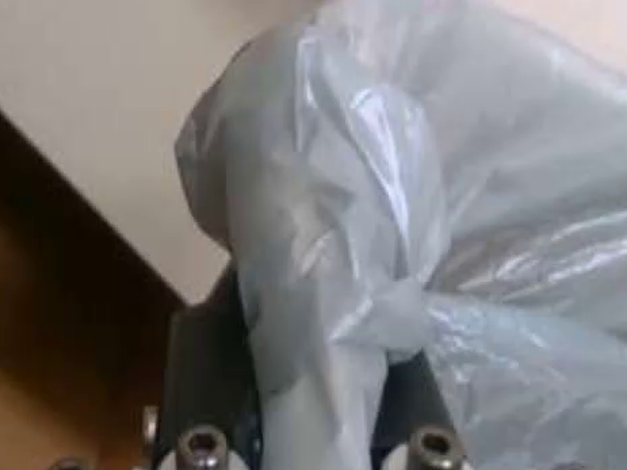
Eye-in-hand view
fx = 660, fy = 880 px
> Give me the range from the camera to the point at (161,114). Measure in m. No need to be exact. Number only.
0.29
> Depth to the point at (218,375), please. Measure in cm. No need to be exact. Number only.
11
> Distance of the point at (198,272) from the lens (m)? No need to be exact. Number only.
0.33
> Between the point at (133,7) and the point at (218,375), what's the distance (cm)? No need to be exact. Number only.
19
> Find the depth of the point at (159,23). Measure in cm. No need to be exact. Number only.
27
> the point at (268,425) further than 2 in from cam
yes
